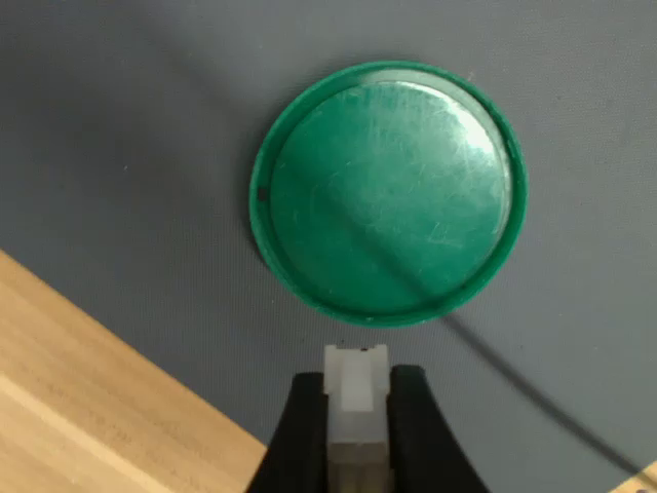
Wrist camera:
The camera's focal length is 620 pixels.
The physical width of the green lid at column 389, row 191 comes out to 8.6 centimetres.
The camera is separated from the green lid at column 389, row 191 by 19.5 centimetres.
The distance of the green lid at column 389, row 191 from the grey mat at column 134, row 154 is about 8.0 centimetres.
